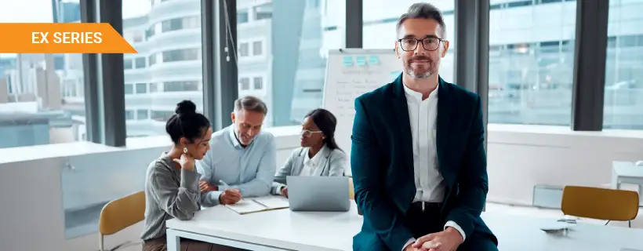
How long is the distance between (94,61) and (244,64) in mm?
1291

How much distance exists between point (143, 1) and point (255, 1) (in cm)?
107

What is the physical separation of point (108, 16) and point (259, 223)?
7.13ft

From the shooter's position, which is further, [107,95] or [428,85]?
[107,95]

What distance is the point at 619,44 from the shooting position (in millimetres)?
4848

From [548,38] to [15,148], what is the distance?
486 centimetres

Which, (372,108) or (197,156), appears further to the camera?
(197,156)

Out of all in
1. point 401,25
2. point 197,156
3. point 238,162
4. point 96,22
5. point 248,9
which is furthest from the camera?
point 248,9

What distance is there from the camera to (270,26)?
4.70 m

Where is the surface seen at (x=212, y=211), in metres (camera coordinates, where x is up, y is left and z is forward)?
(-0.40, 0.51, 2.34)

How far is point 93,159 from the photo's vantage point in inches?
128

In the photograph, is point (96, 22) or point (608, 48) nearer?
point (96, 22)

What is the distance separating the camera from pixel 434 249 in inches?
62.4

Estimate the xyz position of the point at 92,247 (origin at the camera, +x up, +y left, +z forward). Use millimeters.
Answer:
(-802, 1509, 3289)

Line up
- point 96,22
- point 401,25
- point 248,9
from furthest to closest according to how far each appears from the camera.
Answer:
point 248,9
point 96,22
point 401,25

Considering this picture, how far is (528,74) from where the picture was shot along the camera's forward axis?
208 inches

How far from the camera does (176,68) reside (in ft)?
13.3

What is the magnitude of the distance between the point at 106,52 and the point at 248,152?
1389 mm

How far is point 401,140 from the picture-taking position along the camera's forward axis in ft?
5.67

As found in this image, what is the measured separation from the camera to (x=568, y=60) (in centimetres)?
504

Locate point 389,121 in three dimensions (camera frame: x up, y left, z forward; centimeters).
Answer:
(1, -23, 173)

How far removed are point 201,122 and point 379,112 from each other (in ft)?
3.18

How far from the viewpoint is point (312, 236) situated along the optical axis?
1954mm
